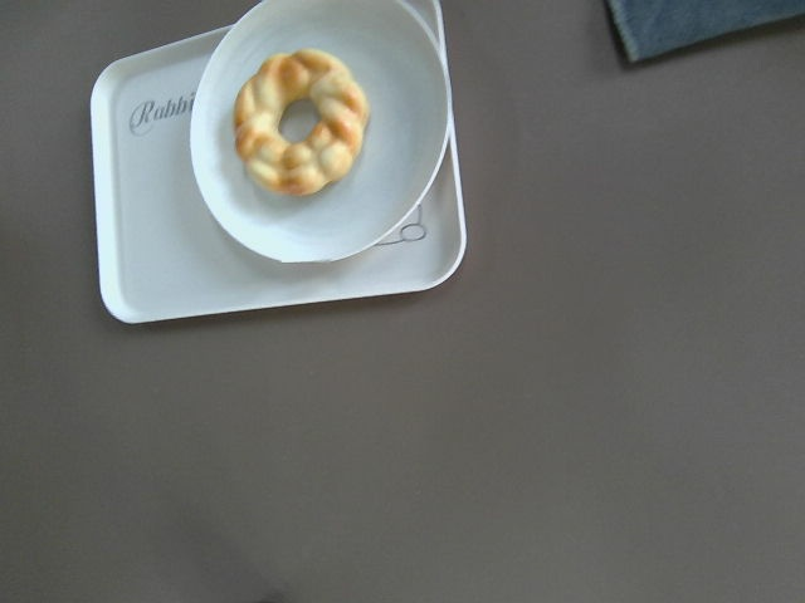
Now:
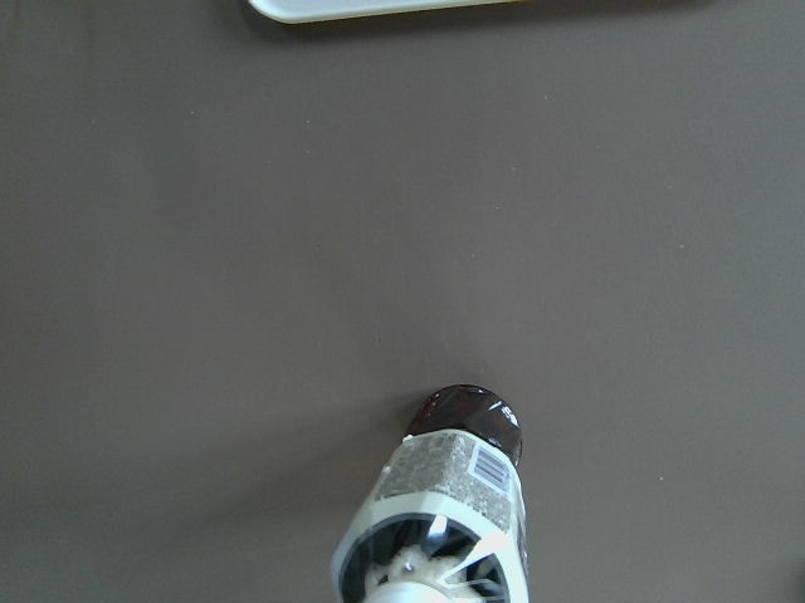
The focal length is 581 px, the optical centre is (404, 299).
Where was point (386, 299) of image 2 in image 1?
[216, 532]
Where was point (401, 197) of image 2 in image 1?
[221, 450]
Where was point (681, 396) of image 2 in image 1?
out of view
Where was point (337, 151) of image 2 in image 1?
[177, 414]
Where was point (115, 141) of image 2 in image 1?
[36, 405]
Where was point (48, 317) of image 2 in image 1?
out of view
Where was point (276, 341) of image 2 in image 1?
[143, 563]
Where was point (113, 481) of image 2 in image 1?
out of view
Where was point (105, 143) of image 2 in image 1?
[30, 407]
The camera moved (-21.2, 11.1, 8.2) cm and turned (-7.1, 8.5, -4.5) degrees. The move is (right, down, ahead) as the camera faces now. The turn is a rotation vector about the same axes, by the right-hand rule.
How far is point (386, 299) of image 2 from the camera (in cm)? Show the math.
Match in image 1: (216, 532)
Lens distortion: small
Corrected for the turn = (216, 532) rotated by (7.1, -8.5, 4.5) degrees = (109, 445)
Disparity in x = 109 − 386 = -277 px
Pixels from centre = 109 − 404 = -295 px
Depth = (focal length × move right − pixels from centre × move ahead) ÷ disparity = (581 × (-21.2) − (-295) × 8.2) ÷ (-277) = (-12317.2 − (-2419)) ÷ (-277) = -9898.2 ÷ (-277) = 35.7 cm
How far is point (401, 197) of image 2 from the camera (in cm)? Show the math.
Match in image 1: (221, 450)
Lens distortion: small
Corrected for the turn = (221, 450) rotated by (7.1, -8.5, 4.5) degrees = (117, 363)
Disparity in x = 117 − 401 = -284 px
Pixels from centre = 117 − 404 = -287 px
Depth = (focal length × move right − pixels from centre × move ahead) ÷ disparity = (581 × (-21.2) − (-287) × 8.2) ÷ (-284) = (-12317.2 − (-2353.4)) ÷ (-284) = -9963.8 ÷ (-284) = 35.1 cm
